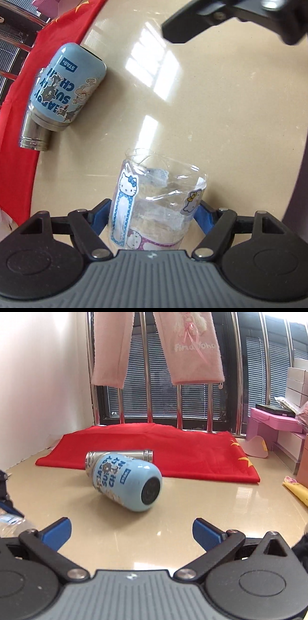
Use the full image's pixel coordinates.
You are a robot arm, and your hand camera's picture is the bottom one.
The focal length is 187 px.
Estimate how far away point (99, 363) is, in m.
0.652
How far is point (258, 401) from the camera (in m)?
0.635
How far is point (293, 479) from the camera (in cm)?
33.2
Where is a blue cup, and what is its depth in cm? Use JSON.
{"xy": [127, 481], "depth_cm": 26.9}
